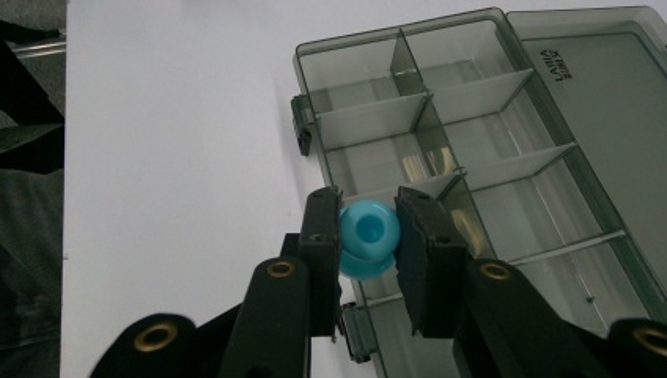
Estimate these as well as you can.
Operator: Is the distance from the camera to the point at column 200, row 155 smaller than the distance from the camera to the knob at column 367, row 240? Yes or no?
Robot: no
Operator: Based on this photo, what's the distance between the knob at column 367, row 240 and the lid at column 614, row 101? Answer in cm.
Robot: approx. 24.0 cm
Operator: closer one? the point at column 324, row 167 / the lid at column 614, row 101
Robot: the point at column 324, row 167
